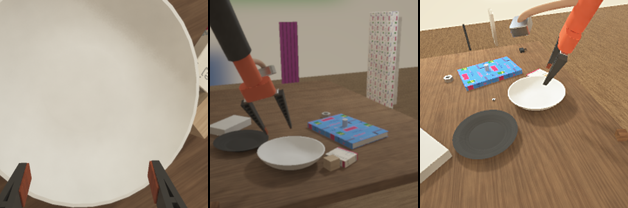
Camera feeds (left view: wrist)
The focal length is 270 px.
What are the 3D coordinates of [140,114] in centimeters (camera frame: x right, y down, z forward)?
(3.5, 1.0, 25.8)

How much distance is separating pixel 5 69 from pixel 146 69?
0.408 ft

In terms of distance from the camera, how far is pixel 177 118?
246 millimetres

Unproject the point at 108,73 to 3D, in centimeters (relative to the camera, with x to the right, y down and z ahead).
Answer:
(0.4, -2.8, 24.7)

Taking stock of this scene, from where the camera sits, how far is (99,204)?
220 millimetres

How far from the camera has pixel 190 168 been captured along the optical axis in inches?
11.50

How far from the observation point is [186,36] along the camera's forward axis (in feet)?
0.748

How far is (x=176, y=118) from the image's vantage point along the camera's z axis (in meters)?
0.247

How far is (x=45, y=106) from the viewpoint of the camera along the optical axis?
233 mm

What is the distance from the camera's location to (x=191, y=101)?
24.0 cm

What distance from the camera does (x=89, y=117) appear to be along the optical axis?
24.6 cm

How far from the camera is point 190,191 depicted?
0.295 m

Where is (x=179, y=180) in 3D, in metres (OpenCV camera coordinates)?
(0.082, 0.083, 0.289)
